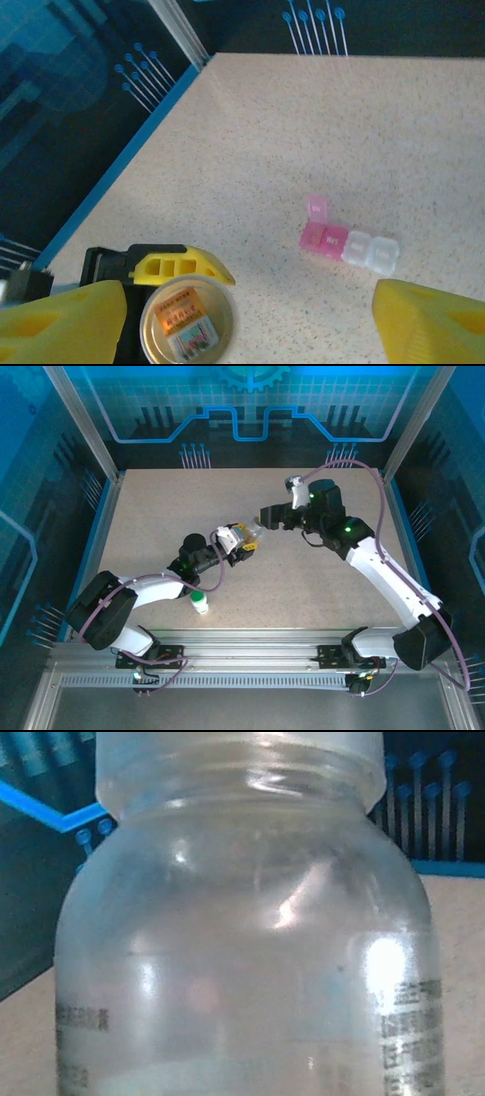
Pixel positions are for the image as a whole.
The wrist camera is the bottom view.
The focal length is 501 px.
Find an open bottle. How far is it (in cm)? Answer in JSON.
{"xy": [238, 995], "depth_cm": 4.7}
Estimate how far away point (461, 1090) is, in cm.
33.8
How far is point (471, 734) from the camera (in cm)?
58.2
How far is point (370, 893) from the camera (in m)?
0.05
